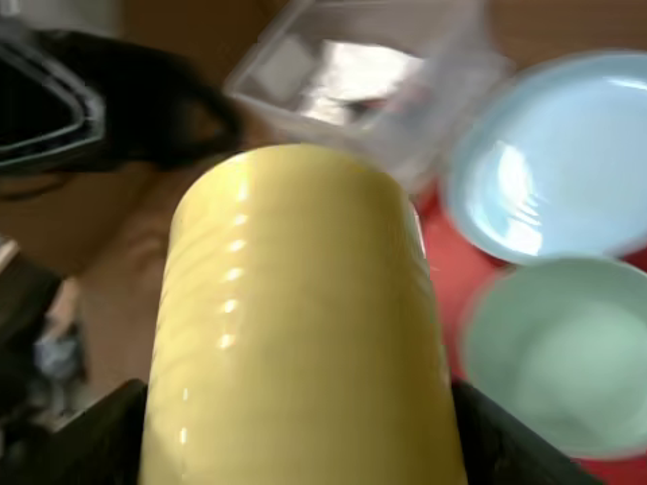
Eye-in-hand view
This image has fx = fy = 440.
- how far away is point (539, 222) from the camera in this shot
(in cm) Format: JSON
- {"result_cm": 35.6}
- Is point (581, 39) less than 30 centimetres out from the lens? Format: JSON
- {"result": false}
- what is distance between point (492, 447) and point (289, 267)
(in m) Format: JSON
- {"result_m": 0.045}
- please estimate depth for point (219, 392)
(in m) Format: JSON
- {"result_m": 0.070}
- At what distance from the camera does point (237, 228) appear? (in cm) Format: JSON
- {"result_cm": 8.6}
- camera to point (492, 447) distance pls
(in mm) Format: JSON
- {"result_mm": 73}
